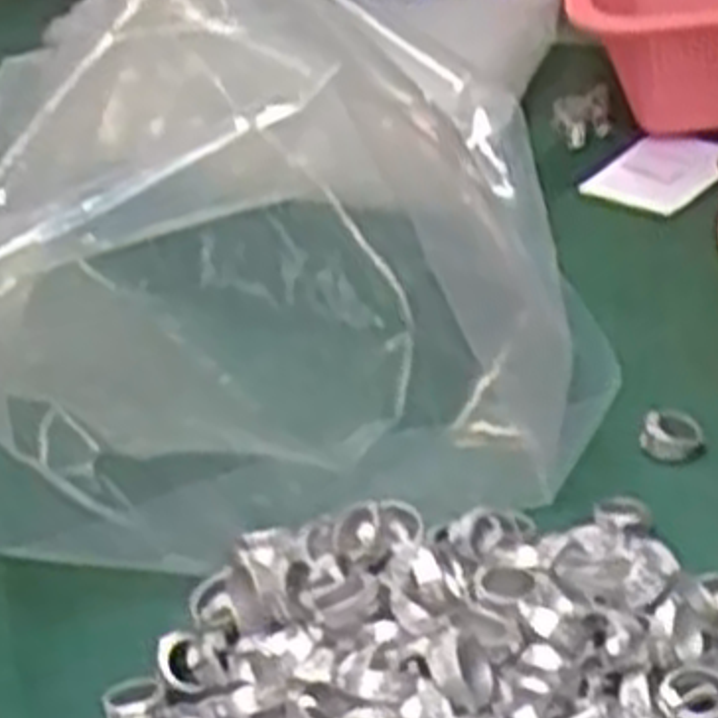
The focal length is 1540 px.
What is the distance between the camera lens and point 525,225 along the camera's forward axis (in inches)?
24.42

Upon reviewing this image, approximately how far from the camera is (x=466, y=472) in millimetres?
578

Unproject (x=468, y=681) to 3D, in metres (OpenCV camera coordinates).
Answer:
(0.030, 0.088, 0.417)

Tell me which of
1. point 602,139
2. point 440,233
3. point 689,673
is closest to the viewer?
point 689,673

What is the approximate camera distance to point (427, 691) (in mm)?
420

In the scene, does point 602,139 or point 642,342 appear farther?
point 602,139

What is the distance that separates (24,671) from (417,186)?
0.24m

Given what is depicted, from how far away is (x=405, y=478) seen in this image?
22.42 inches

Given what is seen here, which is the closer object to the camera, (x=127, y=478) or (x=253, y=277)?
(x=127, y=478)

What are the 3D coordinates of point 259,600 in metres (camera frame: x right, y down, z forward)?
(-0.032, 0.077, 0.494)

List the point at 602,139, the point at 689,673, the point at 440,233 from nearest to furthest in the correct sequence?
the point at 689,673 → the point at 440,233 → the point at 602,139

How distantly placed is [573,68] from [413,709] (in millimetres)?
525

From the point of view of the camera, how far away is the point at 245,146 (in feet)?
1.63

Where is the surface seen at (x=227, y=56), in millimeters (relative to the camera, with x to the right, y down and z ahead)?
(-58, -136, 710)

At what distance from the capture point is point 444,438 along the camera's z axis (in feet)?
1.91

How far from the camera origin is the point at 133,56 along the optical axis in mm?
685

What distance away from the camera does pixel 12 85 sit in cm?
81.8

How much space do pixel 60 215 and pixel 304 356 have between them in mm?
165

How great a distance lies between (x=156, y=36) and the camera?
66.6cm

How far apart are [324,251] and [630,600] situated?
22.3 cm

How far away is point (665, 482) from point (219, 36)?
0.28 meters

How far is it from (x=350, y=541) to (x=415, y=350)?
0.13m
